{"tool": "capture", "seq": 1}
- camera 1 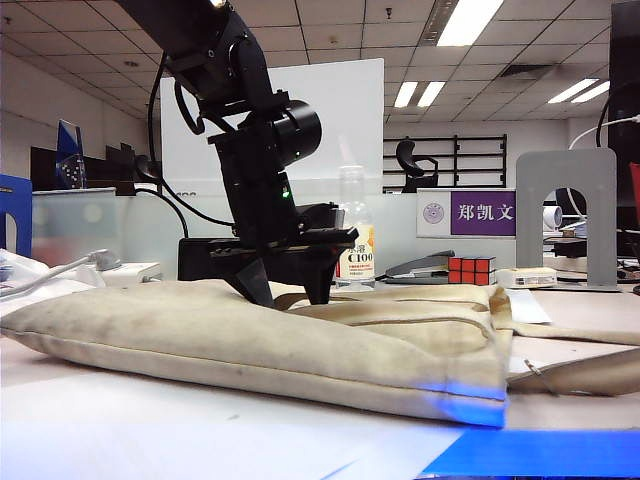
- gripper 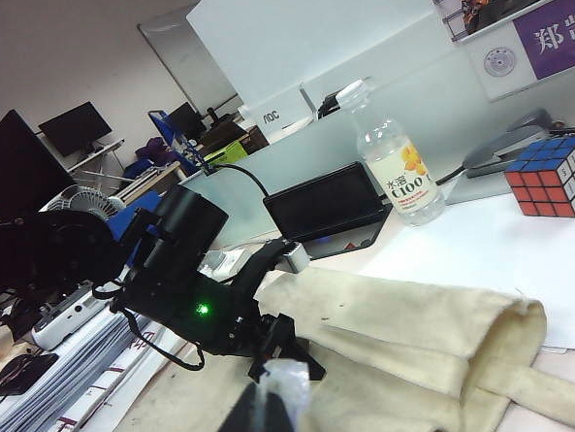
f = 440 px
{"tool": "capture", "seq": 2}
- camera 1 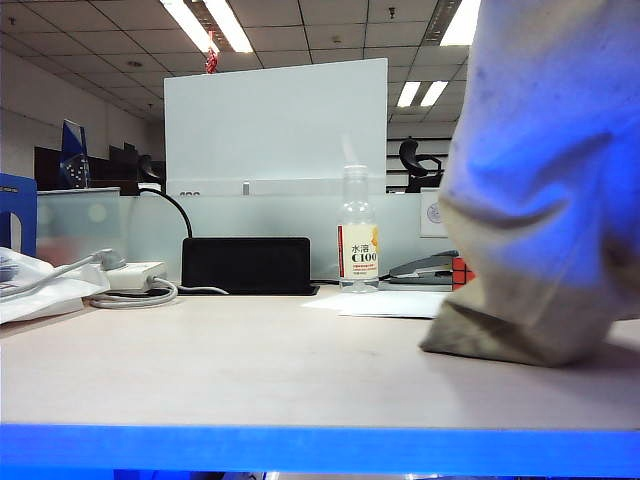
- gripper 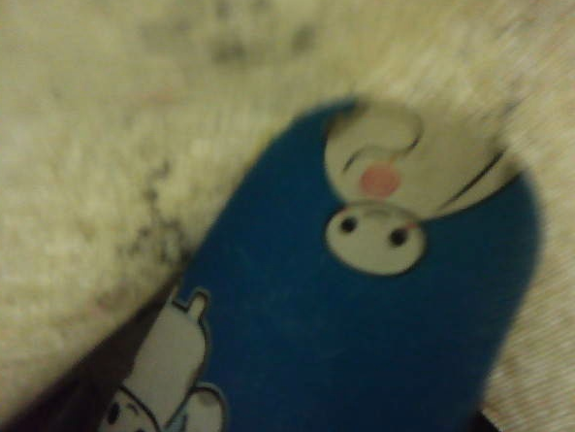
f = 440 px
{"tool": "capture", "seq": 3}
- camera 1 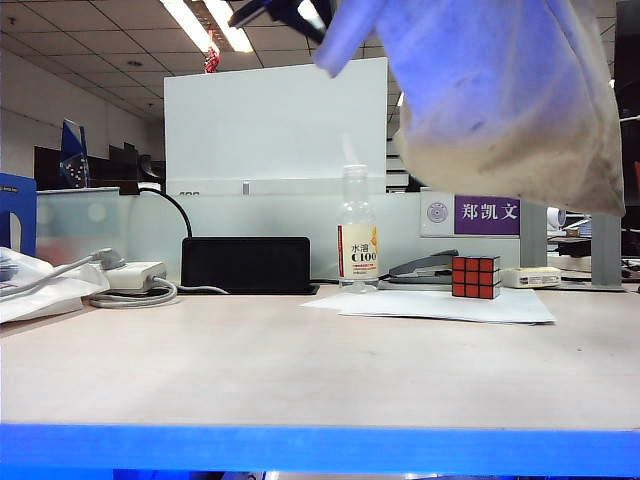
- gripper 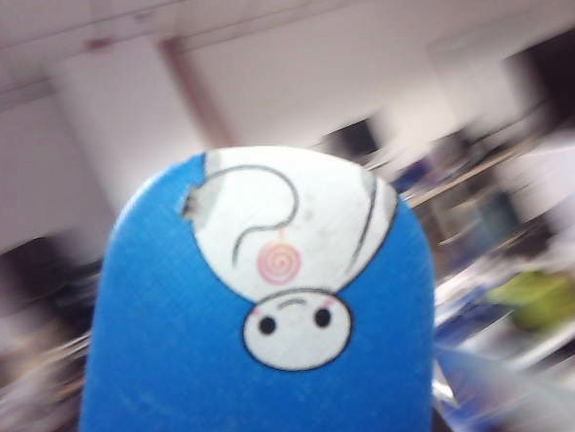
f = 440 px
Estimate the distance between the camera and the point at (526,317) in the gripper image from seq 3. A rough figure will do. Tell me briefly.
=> 0.87 m or so.
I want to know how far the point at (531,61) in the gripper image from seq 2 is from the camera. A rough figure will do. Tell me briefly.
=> 0.10 m, roughly.
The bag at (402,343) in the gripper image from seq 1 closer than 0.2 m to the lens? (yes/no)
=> No.
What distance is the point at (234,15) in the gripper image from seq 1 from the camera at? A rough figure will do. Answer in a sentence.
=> The camera is 0.91 m from the point at (234,15) in the gripper image from seq 1.
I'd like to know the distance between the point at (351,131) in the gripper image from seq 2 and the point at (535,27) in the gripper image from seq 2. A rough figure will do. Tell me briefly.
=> Best guess: 0.05 m.
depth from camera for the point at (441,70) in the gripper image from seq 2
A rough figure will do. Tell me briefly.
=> 0.11 m, roughly.
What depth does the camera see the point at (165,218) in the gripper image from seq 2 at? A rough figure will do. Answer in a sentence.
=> It's roughly 0.11 m from the lens.
